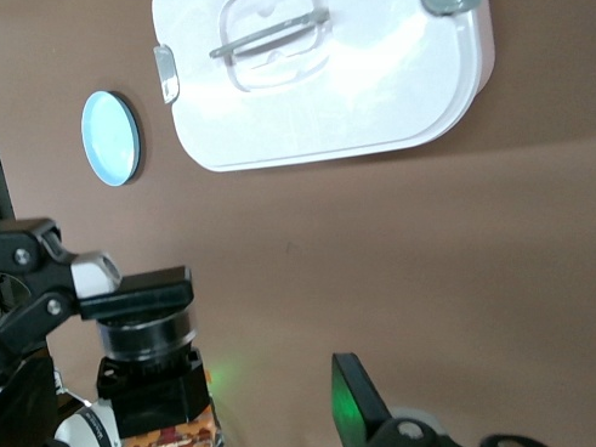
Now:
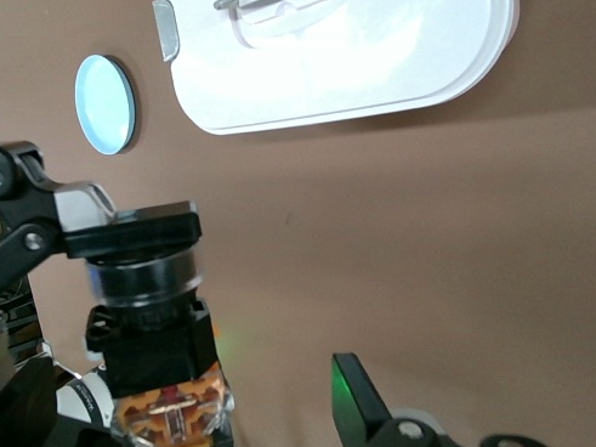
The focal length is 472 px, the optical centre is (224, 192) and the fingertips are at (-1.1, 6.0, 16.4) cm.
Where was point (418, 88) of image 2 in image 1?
[399, 130]
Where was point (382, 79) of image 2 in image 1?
[367, 122]
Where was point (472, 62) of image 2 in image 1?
[447, 108]
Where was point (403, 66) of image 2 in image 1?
[385, 111]
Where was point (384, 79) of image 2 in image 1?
[368, 122]
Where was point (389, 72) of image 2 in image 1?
[372, 116]
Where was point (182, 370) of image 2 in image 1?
[179, 414]
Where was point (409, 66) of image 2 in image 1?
[390, 111]
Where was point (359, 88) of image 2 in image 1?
[346, 130]
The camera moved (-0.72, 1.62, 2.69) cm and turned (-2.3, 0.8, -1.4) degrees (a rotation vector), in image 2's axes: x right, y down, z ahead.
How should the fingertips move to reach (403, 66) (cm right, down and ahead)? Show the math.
Match in image 1: (385, 111)
Lens distortion: small
Corrected for the turn = (385, 111) rotated by (2.3, -0.8, 1.4) degrees = (381, 96)
Shift in y = 96 - 66 = 30 px
Pixels from centre = 96 - 192 = -96 px
Depth = (focal length * move down - pixels from centre * move ahead) / shift = (472 * 1.62 - (-96) * 2.69) / 30 = (764.64 - (-258.24)) / 30 = 1022.88 / 30 = 34.1 cm
Right of the camera ~ 13.0 cm
Down from the camera ~ -9.2 cm
From the fingertips = (right, down, depth) - fingertips = (13.0, -9.2, 34.1) - (-1.1, 6.0, 16.4) = (14.1, -15.2, 17.7) cm
Between the fingers? no
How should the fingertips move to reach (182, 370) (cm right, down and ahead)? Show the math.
Match in image 1: (179, 414)
Lens distortion: small, but there's too little parallax to triangulate reliably
Depth by eye ~ 13.0 cm
Right of the camera = (x - centre x) * depth / focal length = (182 - 224) * 13.0 / 472 = -1.2 cm
Down from the camera = (y - centre y) * depth / focal length = (370 - 192) * 13.0 / 472 = 4.9 cm
From the fingertips = (right, down, depth) - fingertips = (-1.2, 4.9, 13.0) - (-1.1, 6.0, 16.4) = (-0.1, -1.1, -3.4) cm
Between the fingers? maybe
